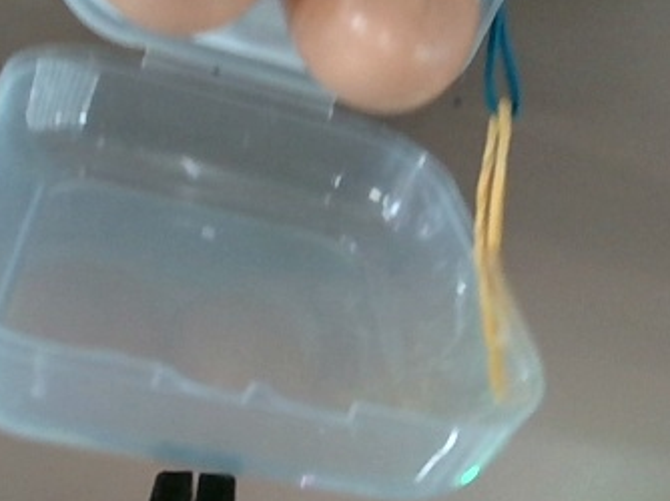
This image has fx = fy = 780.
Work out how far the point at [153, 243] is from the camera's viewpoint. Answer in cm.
Estimated at 21.8 centimetres.
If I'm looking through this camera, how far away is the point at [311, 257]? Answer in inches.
I'd estimate 9.2 inches.
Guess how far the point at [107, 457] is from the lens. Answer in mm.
345 millimetres, roughly.
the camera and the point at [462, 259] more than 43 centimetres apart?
no
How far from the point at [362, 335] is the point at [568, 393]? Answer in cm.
I get 14.9 centimetres.
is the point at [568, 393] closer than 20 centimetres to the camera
no
